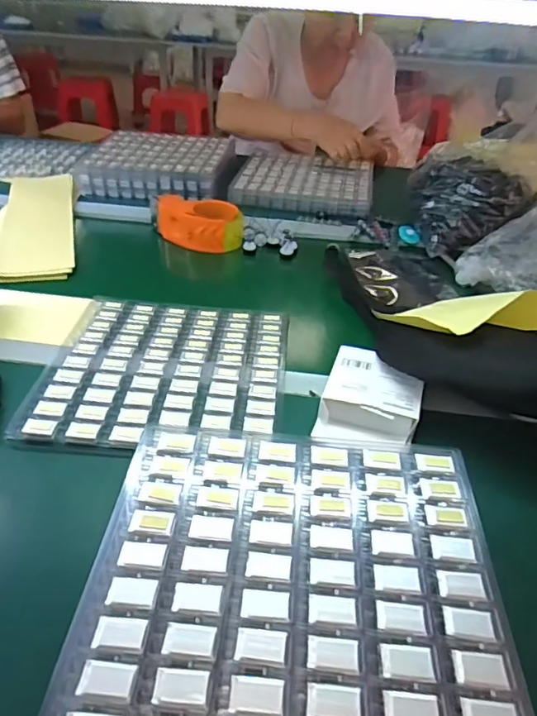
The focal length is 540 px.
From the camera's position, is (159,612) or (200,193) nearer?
(159,612)

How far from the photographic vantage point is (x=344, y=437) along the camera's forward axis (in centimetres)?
54.3

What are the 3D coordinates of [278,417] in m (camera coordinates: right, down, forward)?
(0.011, 0.062, 0.555)

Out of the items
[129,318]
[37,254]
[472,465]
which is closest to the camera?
[472,465]

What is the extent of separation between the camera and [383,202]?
4.261 feet

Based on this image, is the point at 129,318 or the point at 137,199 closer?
the point at 129,318

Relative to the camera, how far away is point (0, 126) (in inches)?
57.11

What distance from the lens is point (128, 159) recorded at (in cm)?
105.7

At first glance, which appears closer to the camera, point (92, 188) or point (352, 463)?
point (352, 463)

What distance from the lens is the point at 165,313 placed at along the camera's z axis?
701mm

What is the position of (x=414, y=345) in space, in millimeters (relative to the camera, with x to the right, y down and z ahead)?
(173, -15, 637)

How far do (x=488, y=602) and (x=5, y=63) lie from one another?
1.649 metres

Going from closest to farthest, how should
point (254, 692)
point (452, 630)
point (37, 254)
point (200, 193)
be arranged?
point (254, 692)
point (452, 630)
point (37, 254)
point (200, 193)

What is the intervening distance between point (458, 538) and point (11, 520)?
1.229 feet

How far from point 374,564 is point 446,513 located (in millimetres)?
74

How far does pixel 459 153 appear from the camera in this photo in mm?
890

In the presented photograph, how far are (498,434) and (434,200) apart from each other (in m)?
0.441

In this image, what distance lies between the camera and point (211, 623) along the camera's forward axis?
1.086 feet

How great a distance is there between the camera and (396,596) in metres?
0.349

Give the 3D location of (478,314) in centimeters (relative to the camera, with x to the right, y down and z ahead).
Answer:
(23.0, -4.7, 58.7)

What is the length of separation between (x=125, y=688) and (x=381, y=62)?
1.409m

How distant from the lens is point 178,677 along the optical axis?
0.304 metres

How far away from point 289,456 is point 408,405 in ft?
0.541
